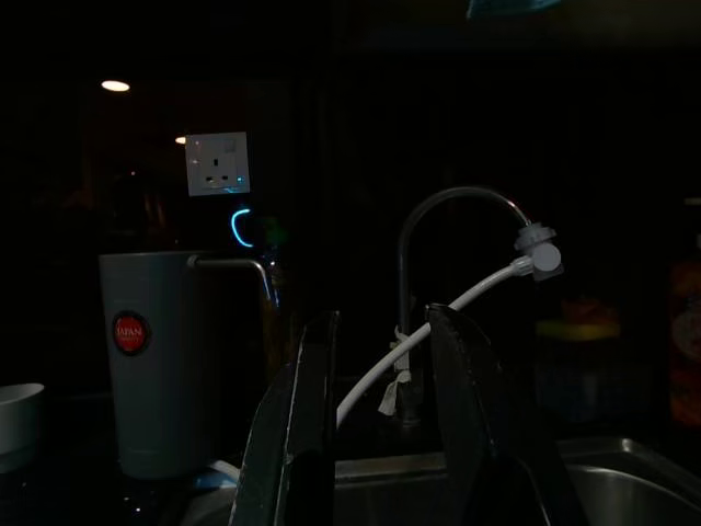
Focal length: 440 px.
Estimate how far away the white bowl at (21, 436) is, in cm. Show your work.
Real span ≈ 10.2 cm
Opposite edges: (21, 385), (21, 466)
Span in pixels = 466 − 385 = 81 px
Distance = focal length × real span / span in pixels = 440 × 10.2 / 81 = 55.4 cm
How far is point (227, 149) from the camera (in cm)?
57.6
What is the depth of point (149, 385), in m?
0.453
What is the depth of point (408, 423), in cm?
56.0
